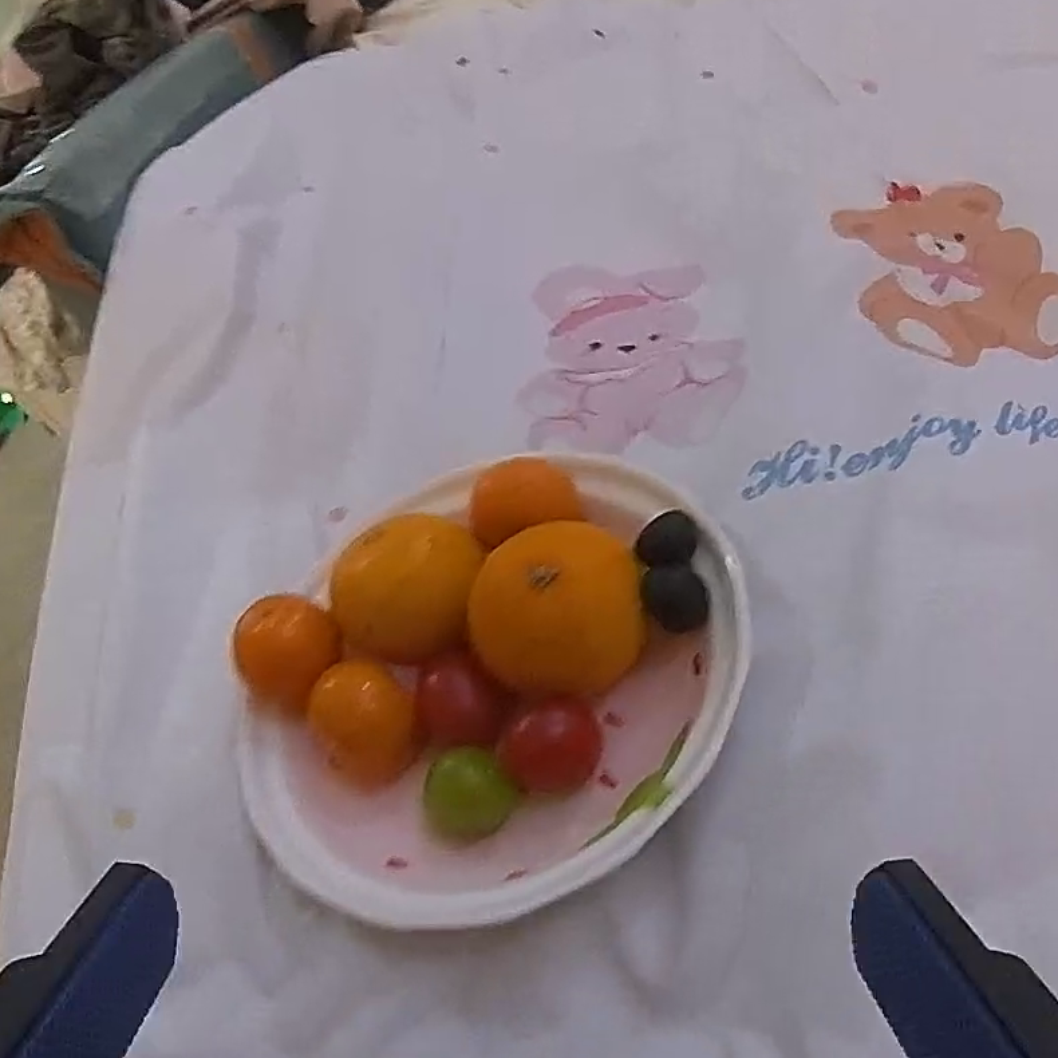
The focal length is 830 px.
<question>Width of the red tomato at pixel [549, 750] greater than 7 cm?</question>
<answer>no</answer>
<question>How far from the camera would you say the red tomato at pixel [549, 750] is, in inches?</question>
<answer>Maybe 10.4 in.</answer>
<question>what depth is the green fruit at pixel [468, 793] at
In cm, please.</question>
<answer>Approximately 26.6 cm.</answer>
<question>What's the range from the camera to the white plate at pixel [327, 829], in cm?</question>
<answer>28.9 cm or so.</answer>
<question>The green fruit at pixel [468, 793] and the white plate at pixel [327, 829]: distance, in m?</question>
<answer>approx 0.060 m</answer>
